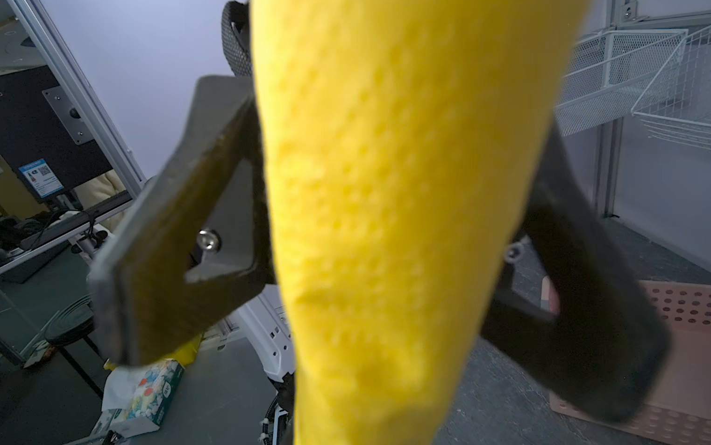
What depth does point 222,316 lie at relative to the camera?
9.7 centimetres

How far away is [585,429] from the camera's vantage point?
0.461m

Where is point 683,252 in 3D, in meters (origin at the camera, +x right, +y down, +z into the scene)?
(0.648, 0.057, 0.673)

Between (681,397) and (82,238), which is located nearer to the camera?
(681,397)

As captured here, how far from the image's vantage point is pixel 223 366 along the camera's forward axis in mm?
729

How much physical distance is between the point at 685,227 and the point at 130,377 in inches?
46.86

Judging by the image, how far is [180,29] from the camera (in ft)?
1.860

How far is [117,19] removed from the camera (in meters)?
0.545

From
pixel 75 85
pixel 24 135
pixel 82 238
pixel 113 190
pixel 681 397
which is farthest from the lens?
pixel 113 190

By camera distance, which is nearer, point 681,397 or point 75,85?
point 681,397

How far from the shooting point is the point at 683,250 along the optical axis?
67.5 centimetres

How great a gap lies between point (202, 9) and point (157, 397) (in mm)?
739

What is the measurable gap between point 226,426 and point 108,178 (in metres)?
0.627

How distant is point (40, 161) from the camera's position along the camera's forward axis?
626 millimetres

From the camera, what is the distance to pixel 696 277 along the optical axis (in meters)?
0.613

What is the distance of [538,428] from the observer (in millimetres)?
474

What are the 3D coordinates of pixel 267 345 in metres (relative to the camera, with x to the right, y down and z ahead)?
(-0.129, 0.168, 0.449)

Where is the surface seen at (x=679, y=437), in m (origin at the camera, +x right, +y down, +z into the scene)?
(0.393, 0.246, 0.409)

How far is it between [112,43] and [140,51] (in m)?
0.049

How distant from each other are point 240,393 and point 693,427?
701mm

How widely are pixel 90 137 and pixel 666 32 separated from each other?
114.6cm

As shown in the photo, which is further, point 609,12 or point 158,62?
point 609,12

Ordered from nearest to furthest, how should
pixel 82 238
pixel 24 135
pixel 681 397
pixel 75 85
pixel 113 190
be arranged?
pixel 681 397 < pixel 75 85 < pixel 24 135 < pixel 82 238 < pixel 113 190
